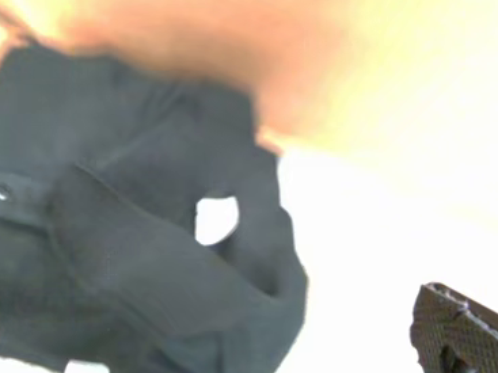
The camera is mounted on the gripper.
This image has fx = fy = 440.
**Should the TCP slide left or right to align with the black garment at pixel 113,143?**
left

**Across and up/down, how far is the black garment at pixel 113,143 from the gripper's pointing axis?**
67 mm left, 70 mm down

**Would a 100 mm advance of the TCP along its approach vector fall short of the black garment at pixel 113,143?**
yes

